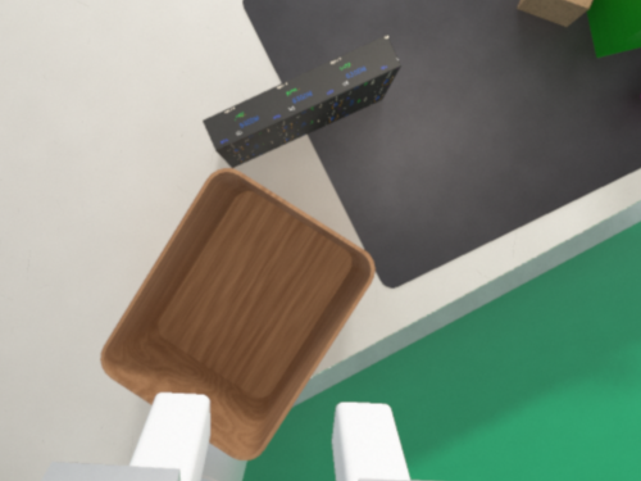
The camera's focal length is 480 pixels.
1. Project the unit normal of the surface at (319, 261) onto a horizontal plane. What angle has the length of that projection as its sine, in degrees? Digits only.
0
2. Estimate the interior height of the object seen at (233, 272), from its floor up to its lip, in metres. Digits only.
0.173
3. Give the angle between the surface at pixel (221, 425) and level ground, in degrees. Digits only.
90
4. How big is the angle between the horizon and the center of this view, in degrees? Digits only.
88
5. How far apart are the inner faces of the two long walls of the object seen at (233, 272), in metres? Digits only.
0.175
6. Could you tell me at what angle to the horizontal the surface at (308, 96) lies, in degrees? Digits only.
0
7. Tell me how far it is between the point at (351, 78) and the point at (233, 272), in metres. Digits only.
0.278
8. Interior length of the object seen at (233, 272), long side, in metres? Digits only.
0.226
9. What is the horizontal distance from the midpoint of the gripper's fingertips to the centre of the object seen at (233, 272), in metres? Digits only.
0.063
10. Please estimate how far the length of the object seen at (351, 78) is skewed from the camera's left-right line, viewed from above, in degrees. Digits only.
24
